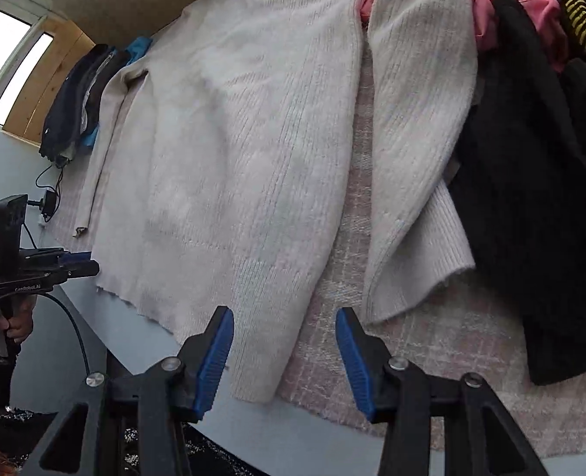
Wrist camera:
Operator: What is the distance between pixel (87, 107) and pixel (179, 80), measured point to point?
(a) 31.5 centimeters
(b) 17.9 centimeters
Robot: a
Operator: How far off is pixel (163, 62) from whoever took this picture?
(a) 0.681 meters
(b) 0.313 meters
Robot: b
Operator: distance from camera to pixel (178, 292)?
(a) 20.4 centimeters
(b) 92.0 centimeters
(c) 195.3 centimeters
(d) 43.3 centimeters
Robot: a
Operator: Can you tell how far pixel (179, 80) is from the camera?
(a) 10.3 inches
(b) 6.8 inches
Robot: a
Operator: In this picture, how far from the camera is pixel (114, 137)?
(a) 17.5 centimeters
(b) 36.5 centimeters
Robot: b
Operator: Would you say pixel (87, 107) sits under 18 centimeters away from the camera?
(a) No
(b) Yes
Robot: a
